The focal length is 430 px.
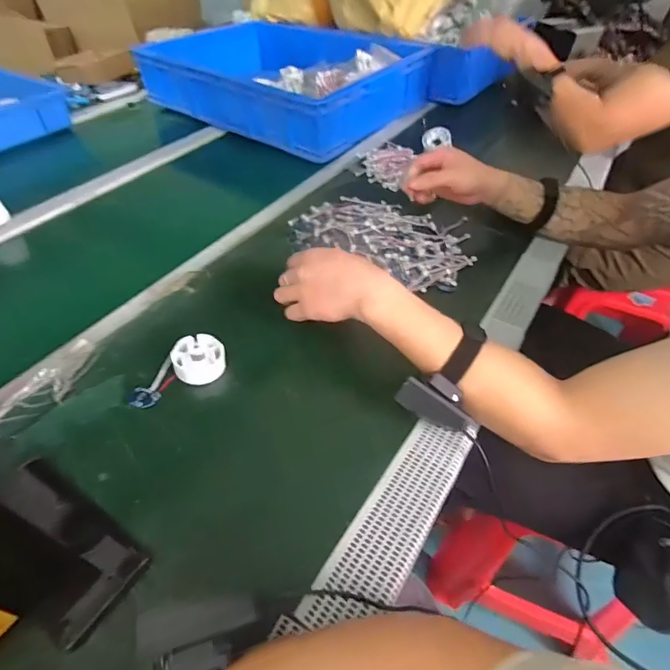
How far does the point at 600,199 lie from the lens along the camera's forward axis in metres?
0.619

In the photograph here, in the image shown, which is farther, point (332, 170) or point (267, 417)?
point (332, 170)

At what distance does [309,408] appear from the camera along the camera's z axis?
0.569 m

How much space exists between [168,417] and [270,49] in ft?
3.826

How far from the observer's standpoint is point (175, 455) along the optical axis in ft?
1.469

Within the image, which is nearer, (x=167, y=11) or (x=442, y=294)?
(x=442, y=294)

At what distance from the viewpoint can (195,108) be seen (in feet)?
3.229

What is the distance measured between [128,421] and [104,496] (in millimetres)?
74

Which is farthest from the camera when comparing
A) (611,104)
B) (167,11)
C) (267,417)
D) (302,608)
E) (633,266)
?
(167,11)

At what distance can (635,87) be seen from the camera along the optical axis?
0.685 metres

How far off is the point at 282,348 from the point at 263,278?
0.100 meters

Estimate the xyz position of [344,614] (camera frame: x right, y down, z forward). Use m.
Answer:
(0.007, 0.209, 0.318)

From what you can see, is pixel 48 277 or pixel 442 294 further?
pixel 48 277

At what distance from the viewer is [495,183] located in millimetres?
608

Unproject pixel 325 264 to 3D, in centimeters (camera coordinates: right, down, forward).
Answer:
(-1.0, -7.4, 44.8)

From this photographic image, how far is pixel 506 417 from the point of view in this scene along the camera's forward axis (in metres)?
0.398

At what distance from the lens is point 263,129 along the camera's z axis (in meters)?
0.889

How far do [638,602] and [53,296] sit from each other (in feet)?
3.429

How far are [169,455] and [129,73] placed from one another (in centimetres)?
118.8

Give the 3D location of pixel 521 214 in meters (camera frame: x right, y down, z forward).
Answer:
(0.276, -0.178, 0.629)

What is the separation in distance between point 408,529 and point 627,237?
0.542 meters

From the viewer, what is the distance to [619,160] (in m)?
0.851

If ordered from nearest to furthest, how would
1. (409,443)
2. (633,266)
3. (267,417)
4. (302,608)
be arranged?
(302,608) < (409,443) < (267,417) < (633,266)
